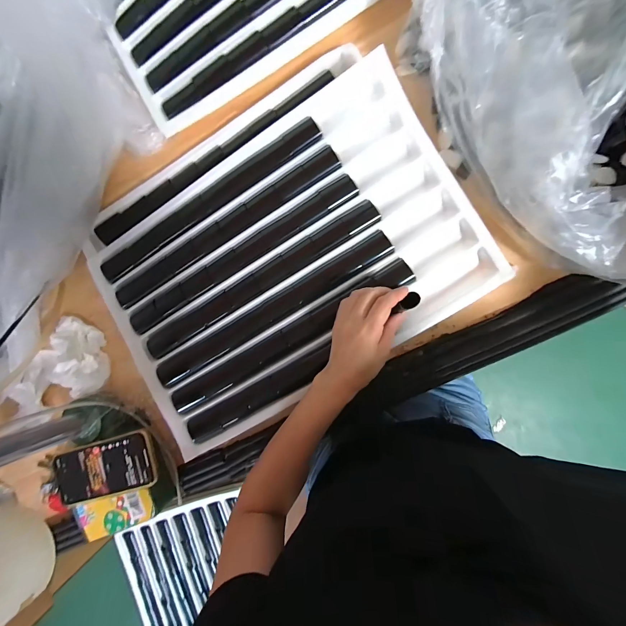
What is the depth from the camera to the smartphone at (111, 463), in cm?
40.2
